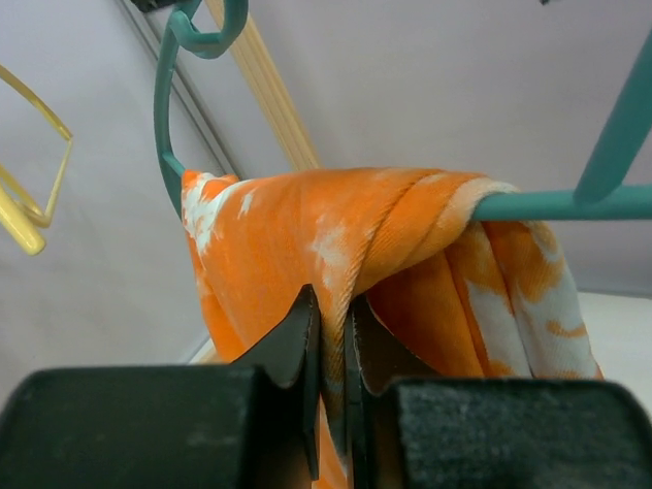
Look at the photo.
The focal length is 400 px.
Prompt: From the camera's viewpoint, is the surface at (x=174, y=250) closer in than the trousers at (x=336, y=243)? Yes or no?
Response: no

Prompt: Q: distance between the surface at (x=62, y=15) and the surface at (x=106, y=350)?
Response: roughly 48.9 centimetres

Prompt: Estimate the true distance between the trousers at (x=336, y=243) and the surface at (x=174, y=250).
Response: roughly 64.5 centimetres

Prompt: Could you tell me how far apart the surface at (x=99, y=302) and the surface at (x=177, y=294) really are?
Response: roughly 13.0 centimetres

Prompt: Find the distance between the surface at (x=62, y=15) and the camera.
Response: roughly 56.5 centimetres

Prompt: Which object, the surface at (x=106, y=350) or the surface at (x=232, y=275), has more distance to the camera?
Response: the surface at (x=106, y=350)

